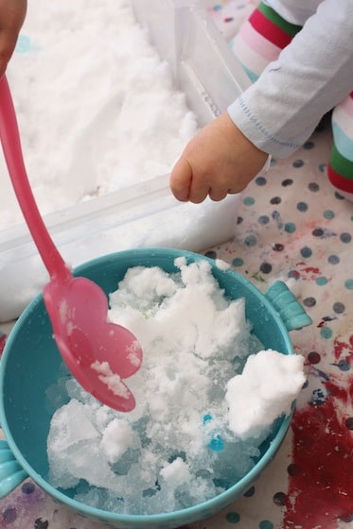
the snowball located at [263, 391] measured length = 7.0 cm
